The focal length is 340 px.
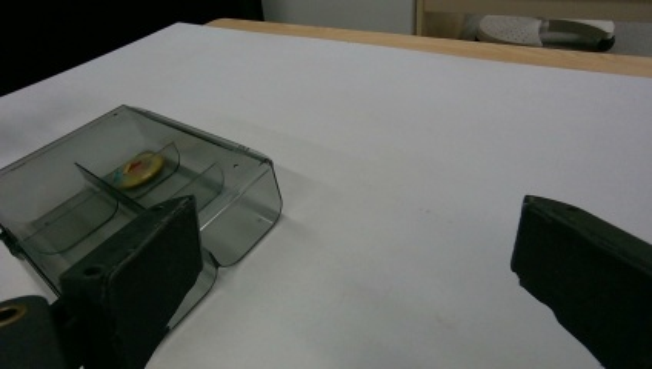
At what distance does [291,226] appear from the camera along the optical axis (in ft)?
0.740

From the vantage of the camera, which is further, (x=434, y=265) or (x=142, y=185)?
(x=142, y=185)

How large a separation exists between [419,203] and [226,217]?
124 millimetres

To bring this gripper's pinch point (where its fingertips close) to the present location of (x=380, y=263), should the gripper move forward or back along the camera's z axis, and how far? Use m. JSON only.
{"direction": "forward", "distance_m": 0.083}

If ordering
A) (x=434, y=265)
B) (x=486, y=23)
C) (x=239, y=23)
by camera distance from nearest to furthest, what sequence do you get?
(x=434, y=265), (x=239, y=23), (x=486, y=23)

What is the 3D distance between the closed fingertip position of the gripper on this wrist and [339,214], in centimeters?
11.7

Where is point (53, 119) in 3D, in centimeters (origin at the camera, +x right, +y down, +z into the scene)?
(-33.8, -8.1, 41.2)

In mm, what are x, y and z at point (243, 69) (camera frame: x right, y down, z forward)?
(-107, -150, 437)

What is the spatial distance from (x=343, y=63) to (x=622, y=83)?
0.891ft

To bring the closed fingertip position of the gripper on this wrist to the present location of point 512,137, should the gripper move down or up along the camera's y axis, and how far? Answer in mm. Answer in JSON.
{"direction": "up", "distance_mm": 43}

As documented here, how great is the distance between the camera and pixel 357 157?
27.0cm

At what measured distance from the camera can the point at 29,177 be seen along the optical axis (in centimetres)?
25.4

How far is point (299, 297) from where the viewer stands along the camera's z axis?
18.7 cm

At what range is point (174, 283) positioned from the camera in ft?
0.253

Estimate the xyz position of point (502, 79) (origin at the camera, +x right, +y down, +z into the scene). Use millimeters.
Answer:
(174, -104, 328)

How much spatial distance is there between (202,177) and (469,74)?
0.924ft

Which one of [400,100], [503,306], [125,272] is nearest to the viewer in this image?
[125,272]

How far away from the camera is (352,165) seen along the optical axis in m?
0.264

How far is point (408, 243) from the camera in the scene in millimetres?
203

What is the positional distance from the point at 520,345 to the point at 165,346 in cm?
17.6

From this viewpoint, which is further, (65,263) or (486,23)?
(486,23)

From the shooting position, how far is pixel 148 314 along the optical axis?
6.8cm

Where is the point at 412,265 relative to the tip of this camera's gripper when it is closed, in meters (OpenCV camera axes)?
(0.041, 0.040, 0.079)

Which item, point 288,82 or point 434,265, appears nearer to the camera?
point 434,265

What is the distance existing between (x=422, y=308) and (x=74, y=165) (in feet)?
0.953

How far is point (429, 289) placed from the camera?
179 mm

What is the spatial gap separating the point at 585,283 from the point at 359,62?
0.375 metres
